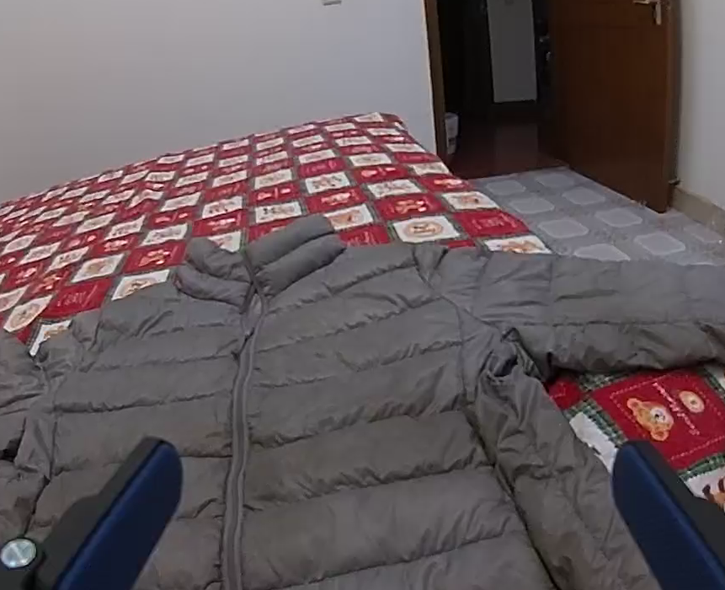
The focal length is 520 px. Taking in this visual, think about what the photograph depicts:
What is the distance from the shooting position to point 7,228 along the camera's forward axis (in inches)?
42.24

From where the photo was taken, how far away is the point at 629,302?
401 mm

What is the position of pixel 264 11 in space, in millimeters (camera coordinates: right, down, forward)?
(-437, -1223, 1972)

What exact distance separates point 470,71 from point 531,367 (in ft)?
12.362

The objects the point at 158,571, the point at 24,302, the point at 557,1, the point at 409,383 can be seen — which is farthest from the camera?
the point at 557,1

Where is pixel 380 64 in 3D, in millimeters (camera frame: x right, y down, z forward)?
(71, -1053, 2202)

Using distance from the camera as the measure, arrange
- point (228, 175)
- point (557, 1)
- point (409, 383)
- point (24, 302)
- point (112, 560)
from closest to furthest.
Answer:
point (112, 560)
point (409, 383)
point (24, 302)
point (228, 175)
point (557, 1)

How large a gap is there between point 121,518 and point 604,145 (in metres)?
2.672

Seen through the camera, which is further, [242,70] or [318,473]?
[242,70]

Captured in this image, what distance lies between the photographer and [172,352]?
1.515ft

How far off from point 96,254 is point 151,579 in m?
0.656

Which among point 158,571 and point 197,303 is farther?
point 197,303

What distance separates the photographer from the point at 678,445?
0.916 feet

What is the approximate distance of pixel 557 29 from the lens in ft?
7.733

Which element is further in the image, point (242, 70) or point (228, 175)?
point (242, 70)

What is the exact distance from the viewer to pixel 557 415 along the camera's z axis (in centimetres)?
29.0

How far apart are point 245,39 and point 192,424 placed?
6.796ft

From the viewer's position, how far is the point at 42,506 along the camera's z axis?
0.997 feet

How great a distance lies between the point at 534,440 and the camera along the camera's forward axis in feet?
0.921

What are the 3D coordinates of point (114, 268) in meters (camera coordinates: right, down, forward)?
(-0.369, -0.039, 0.704)

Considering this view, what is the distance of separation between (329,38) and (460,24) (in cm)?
186.5

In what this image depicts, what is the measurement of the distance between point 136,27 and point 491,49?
2760 millimetres

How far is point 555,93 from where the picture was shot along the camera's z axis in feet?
8.534
